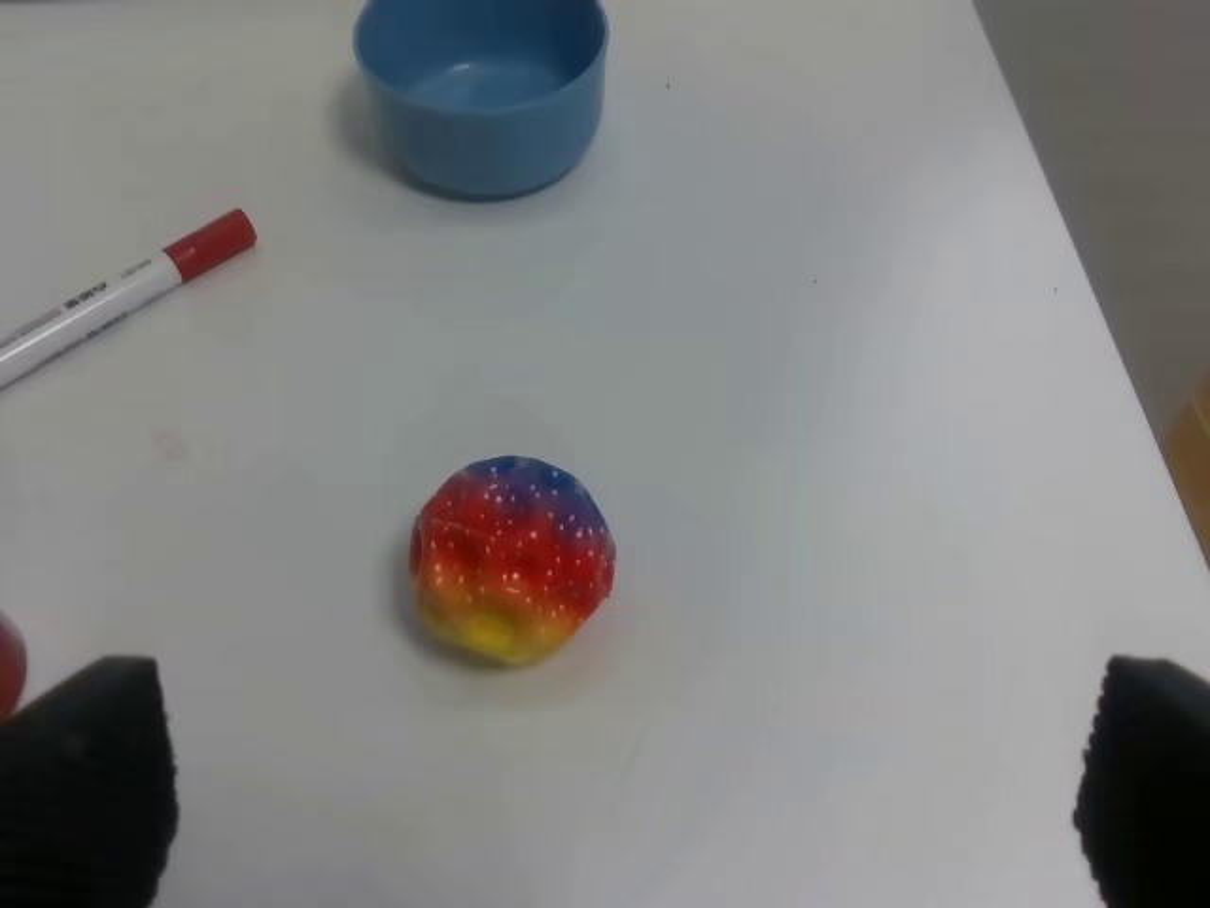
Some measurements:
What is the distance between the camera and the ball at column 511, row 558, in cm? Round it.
About 36 cm.

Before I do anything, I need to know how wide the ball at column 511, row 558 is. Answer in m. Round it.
Looks like 0.07 m.

